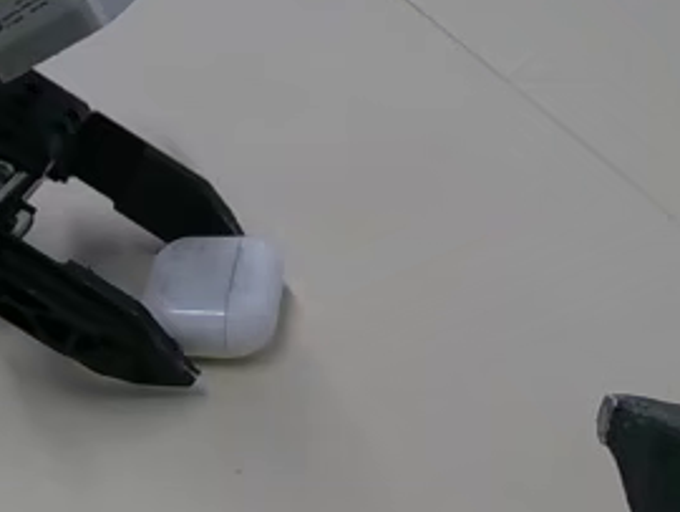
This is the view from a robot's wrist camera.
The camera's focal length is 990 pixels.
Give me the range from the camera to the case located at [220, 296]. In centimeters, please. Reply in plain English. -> The camera is separated from the case located at [220, 296] by 30.6 cm.
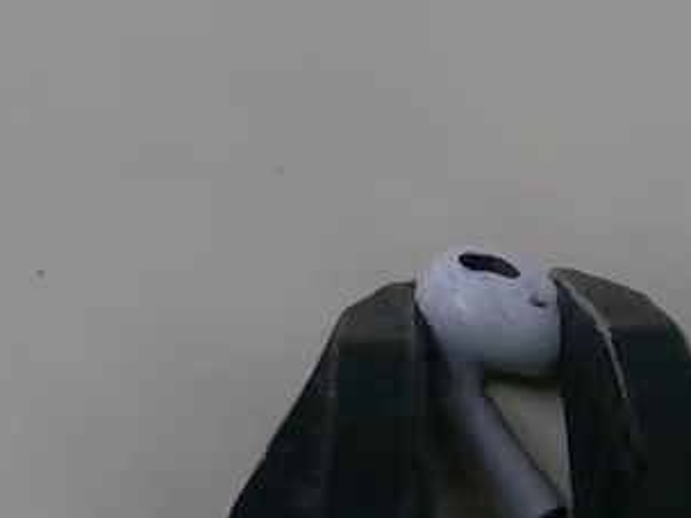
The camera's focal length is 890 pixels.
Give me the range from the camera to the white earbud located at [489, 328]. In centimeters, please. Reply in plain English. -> The camera is separated from the white earbud located at [489, 328] by 8.9 cm.
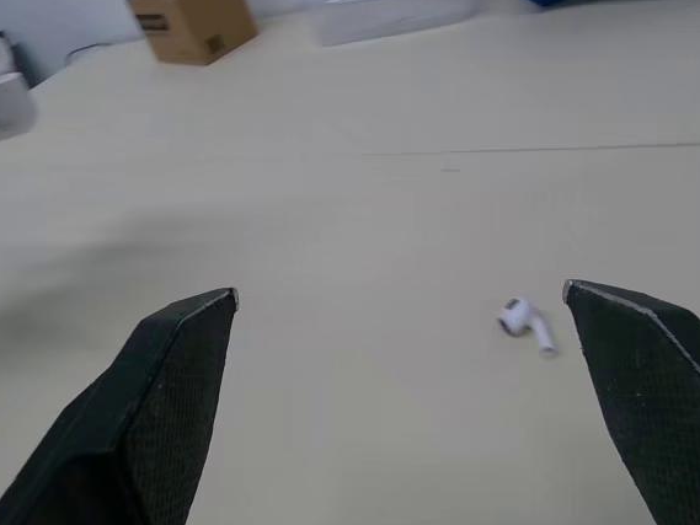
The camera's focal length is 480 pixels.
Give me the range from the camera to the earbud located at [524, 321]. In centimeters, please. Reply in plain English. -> The camera is separated from the earbud located at [524, 321] by 20.5 cm.
